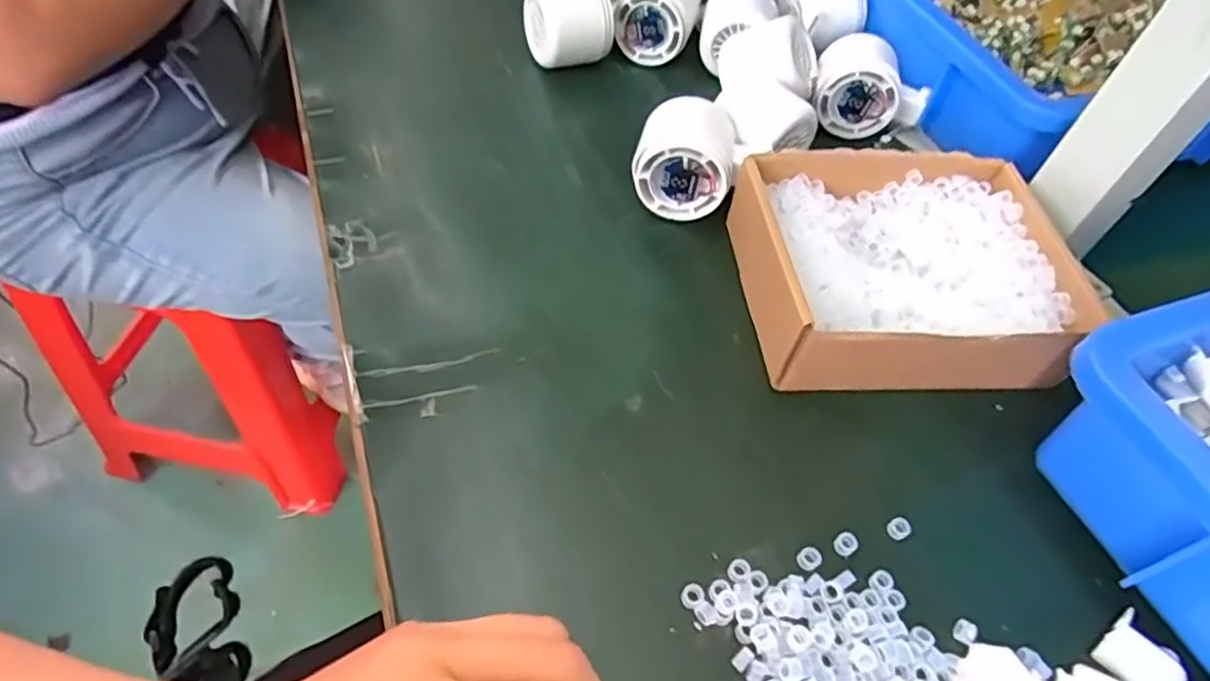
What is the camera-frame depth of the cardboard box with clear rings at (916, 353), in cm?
39.2
